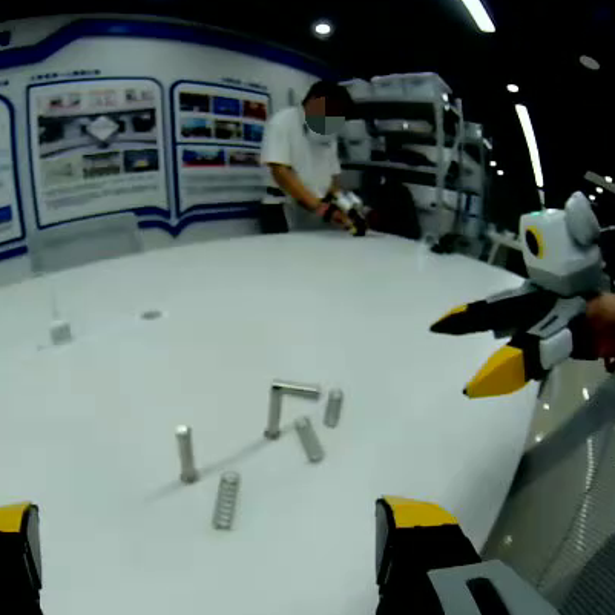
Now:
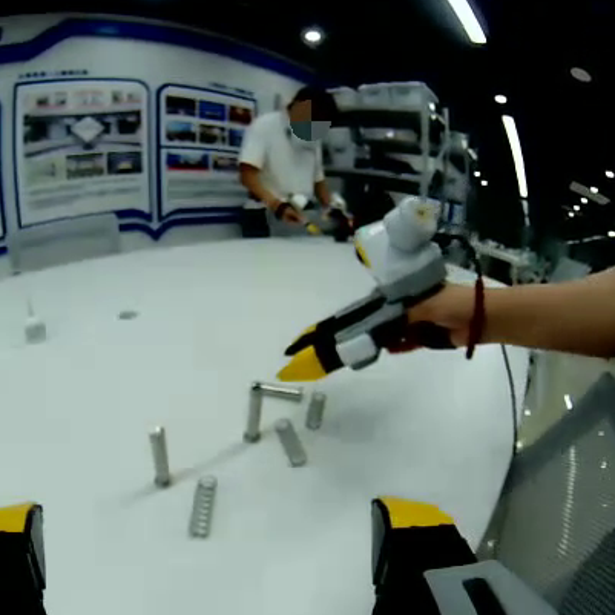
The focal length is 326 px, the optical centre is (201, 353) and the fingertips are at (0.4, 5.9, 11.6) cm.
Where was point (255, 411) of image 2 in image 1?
[275, 409]
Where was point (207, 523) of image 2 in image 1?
[230, 517]
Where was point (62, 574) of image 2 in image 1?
[87, 568]
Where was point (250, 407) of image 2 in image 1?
[271, 405]
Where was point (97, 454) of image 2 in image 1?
[123, 453]
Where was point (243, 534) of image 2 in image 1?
[263, 528]
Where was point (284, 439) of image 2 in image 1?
[303, 436]
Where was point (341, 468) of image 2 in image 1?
[356, 464]
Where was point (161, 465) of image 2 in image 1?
[187, 462]
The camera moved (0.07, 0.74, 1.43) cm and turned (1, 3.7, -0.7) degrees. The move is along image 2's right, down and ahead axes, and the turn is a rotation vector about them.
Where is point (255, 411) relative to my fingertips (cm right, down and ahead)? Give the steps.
Same point in image 1: (275, 409)
Lens distortion: small
Corrected for the turn = (275, 409) rotated by (-1, -3.7, 0.7) degrees = (253, 415)
Shift in y = 415 − 411 = 4 px, too small to triangulate
Depth by eye ≈ 28.3 cm
Right of the camera ≈ 4.8 cm
Down from the camera ≈ 5.2 cm
From the fingertips = (right, down, depth) − fingertips = (4.8, 5.2, 28.3) − (0.4, 5.9, 11.6) = (4.4, -0.7, 16.7) cm
Between the fingers? no
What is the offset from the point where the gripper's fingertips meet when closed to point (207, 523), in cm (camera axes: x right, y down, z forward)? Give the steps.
Same point in image 1: (230, 517)
Lens distortion: too large to triangulate
Depth by eye ≈ 21.8 cm
Right of the camera ≈ 0.5 cm
Down from the camera ≈ 12.7 cm
From the fingertips = (right, down, depth) − fingertips = (0.5, 12.7, 21.8) − (0.4, 5.9, 11.6) = (0.1, 6.8, 10.2) cm
Between the fingers? no
